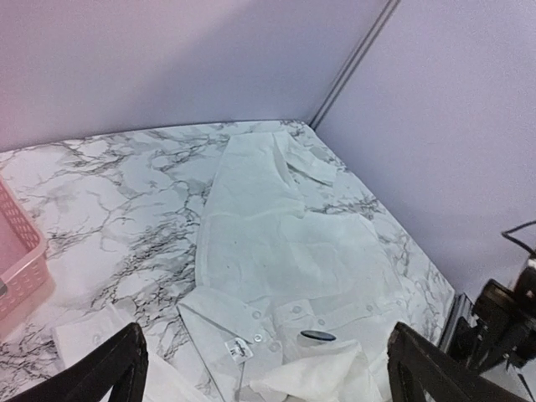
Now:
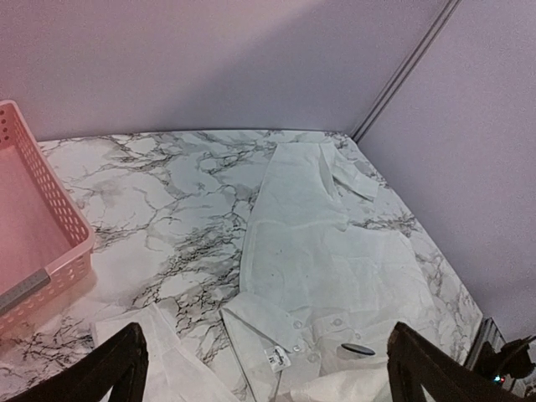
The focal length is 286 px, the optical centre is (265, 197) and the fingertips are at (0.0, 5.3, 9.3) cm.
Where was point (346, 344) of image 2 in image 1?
[305, 331]
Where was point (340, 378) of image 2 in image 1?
[300, 365]
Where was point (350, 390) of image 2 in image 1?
[311, 377]
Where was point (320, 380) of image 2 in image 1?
[280, 369]
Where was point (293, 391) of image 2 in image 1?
[252, 382]
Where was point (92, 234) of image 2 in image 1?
[43, 239]
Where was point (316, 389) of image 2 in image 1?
[277, 378]
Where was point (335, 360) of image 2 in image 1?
[296, 348]
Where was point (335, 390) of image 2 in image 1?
[296, 378]
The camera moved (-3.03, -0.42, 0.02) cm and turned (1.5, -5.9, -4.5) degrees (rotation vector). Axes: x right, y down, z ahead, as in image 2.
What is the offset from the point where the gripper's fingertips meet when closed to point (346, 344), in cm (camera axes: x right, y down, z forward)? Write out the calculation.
In image 1: (305, 331)
Lens distortion: too large to triangulate
Estimated depth ≈ 30.4 cm
Right of the camera ≈ 9.7 cm
Down from the camera ≈ 17.7 cm
Offset = (right, down, depth) - fingertips = (9.7, 17.7, 30.4) - (0.0, 5.3, 9.3) = (9.7, 12.4, 21.1) cm
Between the fingers? no
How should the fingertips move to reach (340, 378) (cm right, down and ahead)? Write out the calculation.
In image 1: (300, 365)
Lens distortion: too large to triangulate
Estimated depth ≈ 25.6 cm
Right of the camera ≈ 8.0 cm
Down from the camera ≈ 19.3 cm
Offset = (right, down, depth) - fingertips = (8.0, 19.3, 25.6) - (0.0, 5.3, 9.3) = (8.0, 14.0, 16.3) cm
Between the fingers? no
